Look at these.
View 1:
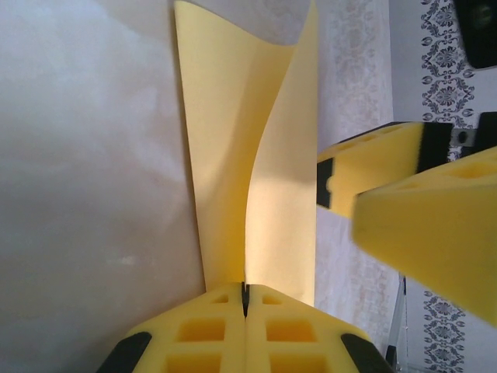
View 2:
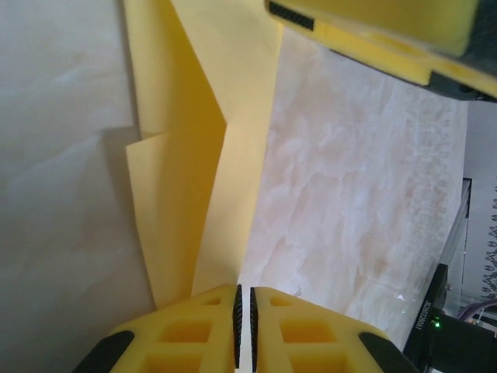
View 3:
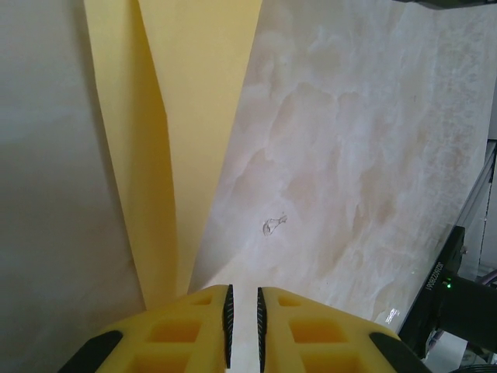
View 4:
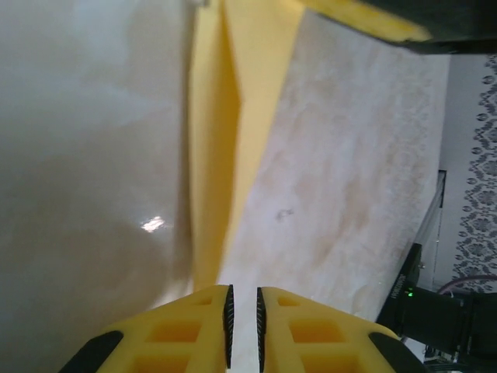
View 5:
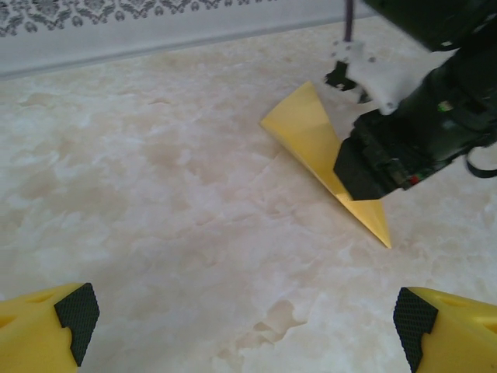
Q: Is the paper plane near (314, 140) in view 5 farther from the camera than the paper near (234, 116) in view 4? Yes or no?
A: yes
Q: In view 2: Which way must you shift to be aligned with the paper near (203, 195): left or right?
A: left
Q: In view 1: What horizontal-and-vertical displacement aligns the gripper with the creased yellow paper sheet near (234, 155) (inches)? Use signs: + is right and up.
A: (-0.2, 1.4)
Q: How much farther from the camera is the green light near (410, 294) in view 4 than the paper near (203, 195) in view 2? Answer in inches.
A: 11.1
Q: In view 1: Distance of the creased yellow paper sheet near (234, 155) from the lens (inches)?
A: 4.2
